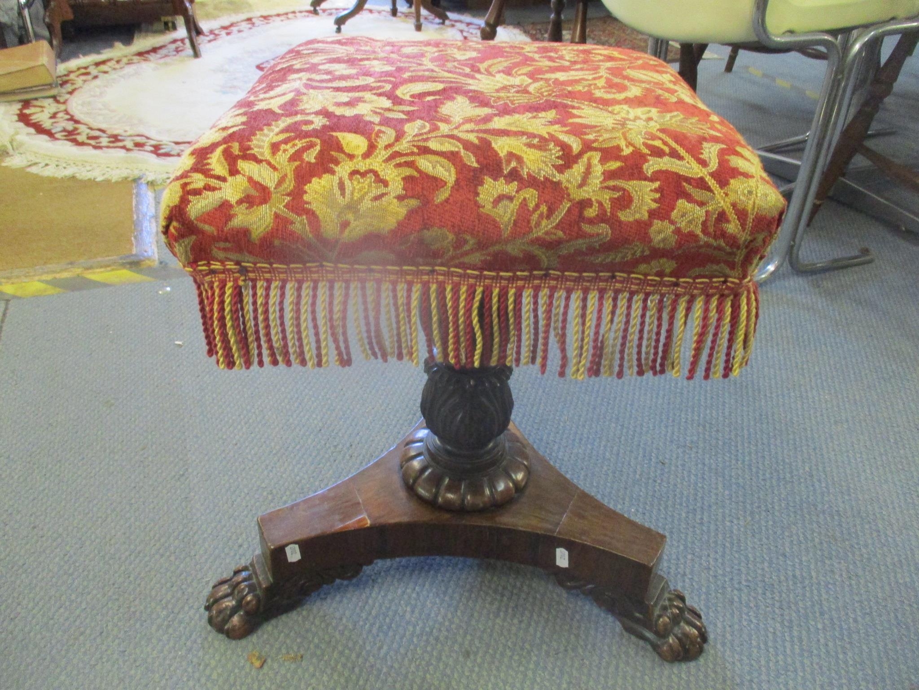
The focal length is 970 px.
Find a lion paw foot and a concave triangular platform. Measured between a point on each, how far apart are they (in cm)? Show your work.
Lion paw foot: pixel (235, 603), depth: about 76.0 cm
Concave triangular platform: pixel (492, 532), depth: about 76.2 cm
Difference across the image: about 20.9 cm
Depth difference = 76.2 - 76.0 = 0.2 cm
Distance = sqrt(difference across the image^2 + depth difference^2) = sqrt(20.9^2 + 0.2^2) = 20.9 cm
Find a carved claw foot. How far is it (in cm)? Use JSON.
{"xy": [263, 596], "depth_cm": 75.7}
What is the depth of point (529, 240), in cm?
57.4
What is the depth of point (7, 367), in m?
1.031
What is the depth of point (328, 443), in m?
0.939
